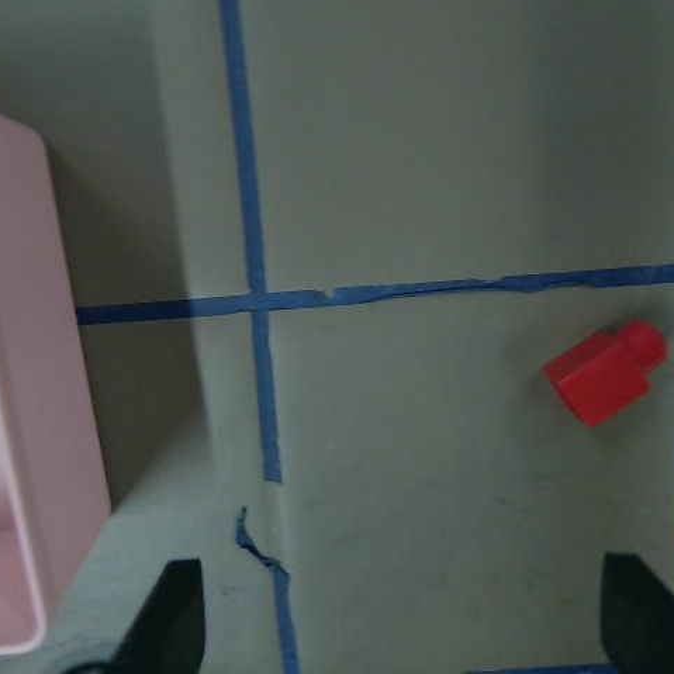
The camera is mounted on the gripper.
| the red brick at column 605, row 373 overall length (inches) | 2.3 |
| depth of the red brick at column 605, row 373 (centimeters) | 32.7 |
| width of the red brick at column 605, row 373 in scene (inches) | 1.6 |
